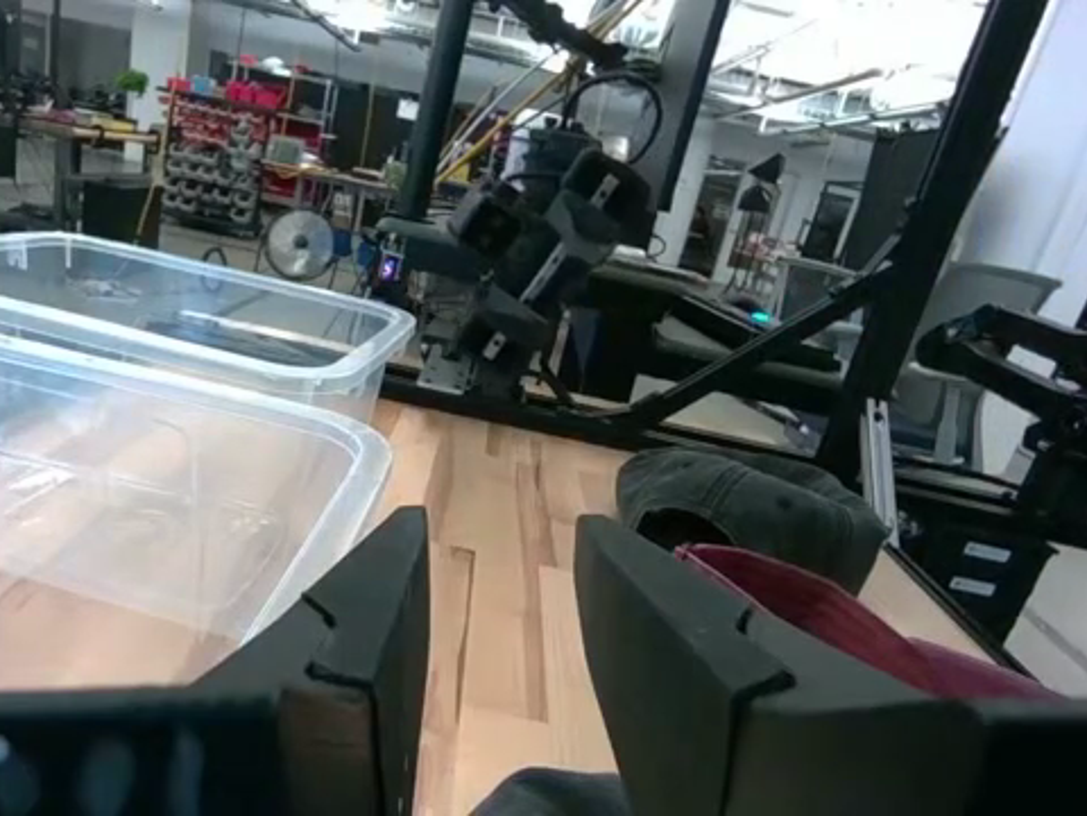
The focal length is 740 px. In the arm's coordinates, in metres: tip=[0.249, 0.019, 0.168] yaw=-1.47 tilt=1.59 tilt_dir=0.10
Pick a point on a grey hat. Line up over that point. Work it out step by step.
Grey hat: pixel (784, 511)
Where the gripper would land: below the picture
Offset right in the picture ≈ 0.217 m
Offset up in the picture ≈ 0.300 m
Picture right, in the arm's axes = (cos(yaw), sin(yaw)) = (cos(-1.47), sin(-1.47)) = (0.101, -0.995)
Picture up, in the arm's axes = (-sin(yaw), cos(yaw)) = (0.995, 0.101)
Move = offset right × picture right + offset up × picture up = 0.217 × (0.101, -0.995) + 0.300 × (0.995, 0.101) = (0.320, -0.186) m
Target = tip + move = (0.249, 0.019) + (0.320, -0.186) = (0.569, -0.167) m
Distance to move = √(0.320² + (-0.186)²) = 0.370 m
Lined up before moving (within 0.02 m)? 0.370 ≥ 0.02, so no
